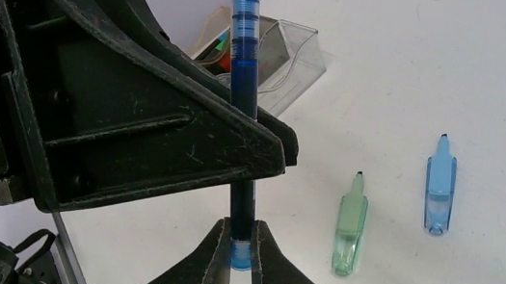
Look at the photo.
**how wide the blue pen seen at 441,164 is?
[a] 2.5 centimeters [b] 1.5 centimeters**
a

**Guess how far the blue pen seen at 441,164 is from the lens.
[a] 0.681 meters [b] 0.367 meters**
b

